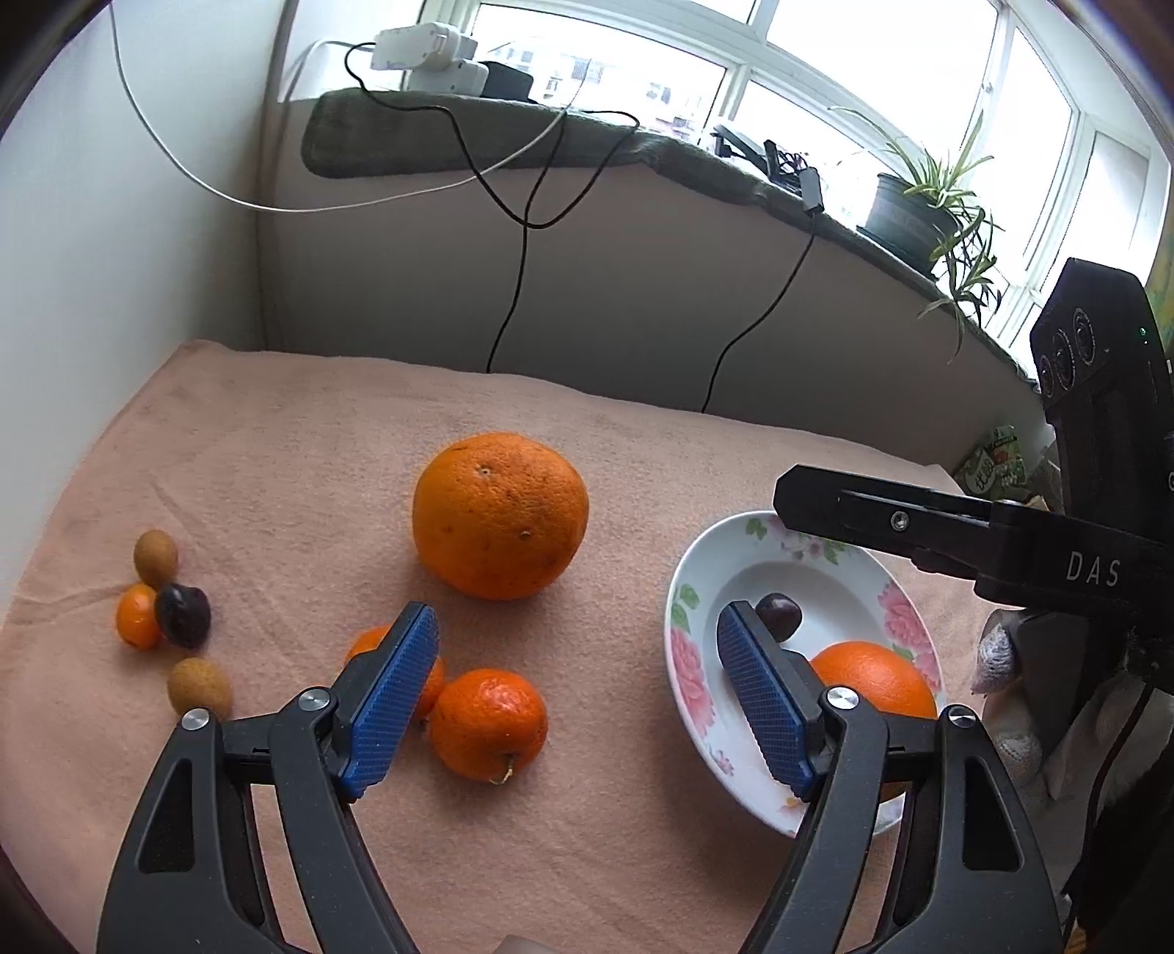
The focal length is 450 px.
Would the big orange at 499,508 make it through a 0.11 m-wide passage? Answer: yes
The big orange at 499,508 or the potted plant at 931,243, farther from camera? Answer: potted plant
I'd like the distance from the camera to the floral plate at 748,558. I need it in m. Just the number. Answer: 0.220
